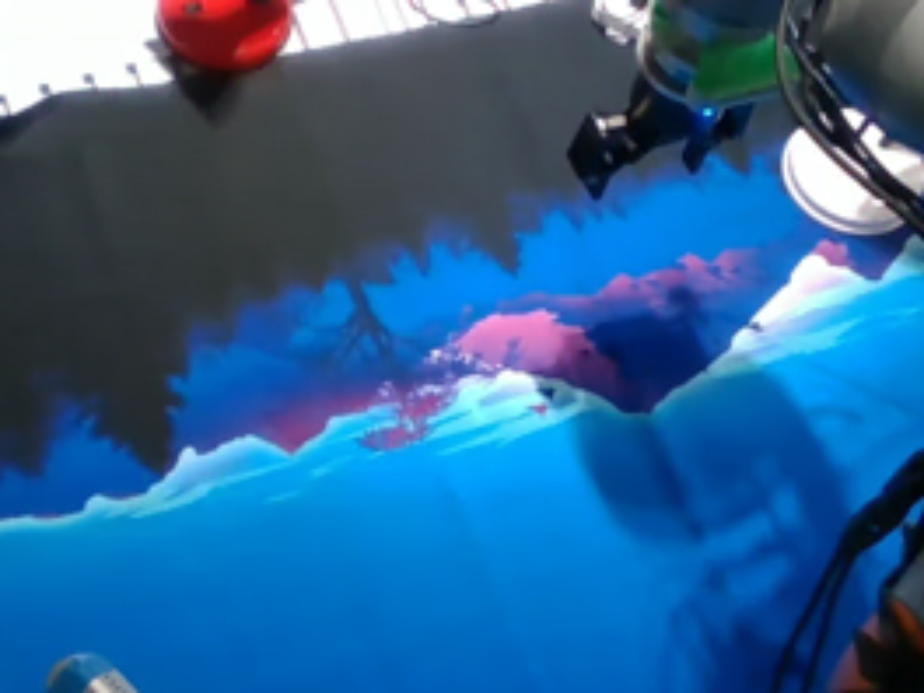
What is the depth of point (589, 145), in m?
1.249
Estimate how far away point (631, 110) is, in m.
1.237
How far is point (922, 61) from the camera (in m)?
0.839
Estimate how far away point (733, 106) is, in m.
1.273
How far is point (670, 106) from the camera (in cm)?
119.7
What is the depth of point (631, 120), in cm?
124.1
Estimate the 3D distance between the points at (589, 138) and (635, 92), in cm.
5.2
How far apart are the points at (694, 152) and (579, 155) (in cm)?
11.8
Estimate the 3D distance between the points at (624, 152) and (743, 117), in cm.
10.3
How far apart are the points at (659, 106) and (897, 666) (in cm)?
46.8
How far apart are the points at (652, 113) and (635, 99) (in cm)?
2.1
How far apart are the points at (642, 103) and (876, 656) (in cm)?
47.0
